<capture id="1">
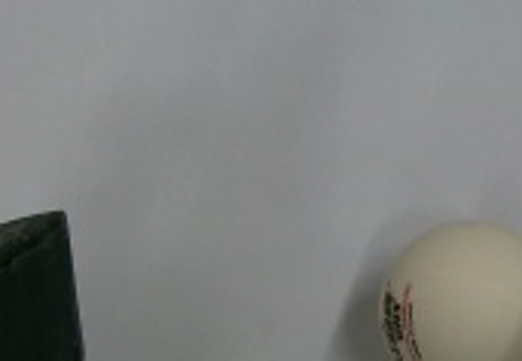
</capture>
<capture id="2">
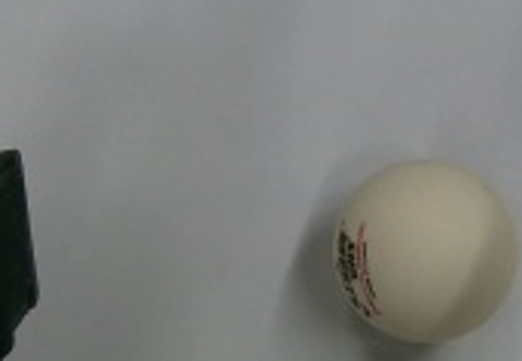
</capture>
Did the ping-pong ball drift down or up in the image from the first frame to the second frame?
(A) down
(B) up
(B) up
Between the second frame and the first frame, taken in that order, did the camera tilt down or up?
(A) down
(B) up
(B) up
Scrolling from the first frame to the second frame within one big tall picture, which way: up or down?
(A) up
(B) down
(B) down
